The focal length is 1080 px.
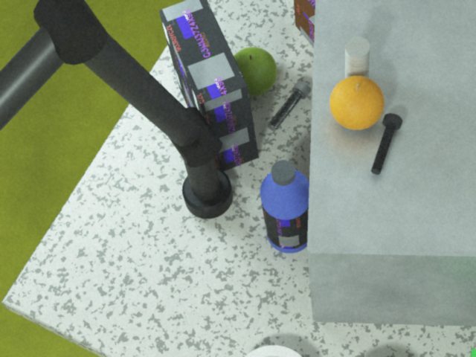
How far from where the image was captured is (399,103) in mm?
1315

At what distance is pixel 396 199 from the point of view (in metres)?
1.26

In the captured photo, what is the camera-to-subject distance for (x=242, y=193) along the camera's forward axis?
60.85 inches

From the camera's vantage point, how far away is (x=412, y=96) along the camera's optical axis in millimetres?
1318

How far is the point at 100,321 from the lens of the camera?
1.48m

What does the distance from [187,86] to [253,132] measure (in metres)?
0.11

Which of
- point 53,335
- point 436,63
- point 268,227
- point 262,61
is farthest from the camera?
point 53,335

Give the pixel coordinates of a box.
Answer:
(211, 79)

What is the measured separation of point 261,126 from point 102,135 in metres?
1.16

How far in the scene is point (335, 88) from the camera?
4.195ft

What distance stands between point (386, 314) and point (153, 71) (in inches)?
20.95

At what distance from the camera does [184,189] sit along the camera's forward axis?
1.52 metres

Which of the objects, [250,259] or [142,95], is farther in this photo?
[250,259]

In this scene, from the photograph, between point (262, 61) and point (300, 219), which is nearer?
point (300, 219)

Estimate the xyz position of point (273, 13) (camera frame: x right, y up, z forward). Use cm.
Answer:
(5.5, 25.9, 168.3)

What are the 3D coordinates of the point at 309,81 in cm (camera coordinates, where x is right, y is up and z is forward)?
(10.7, 14.6, 162.0)

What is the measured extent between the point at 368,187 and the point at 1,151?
1.61 meters

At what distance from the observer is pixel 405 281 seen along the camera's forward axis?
4.255 ft
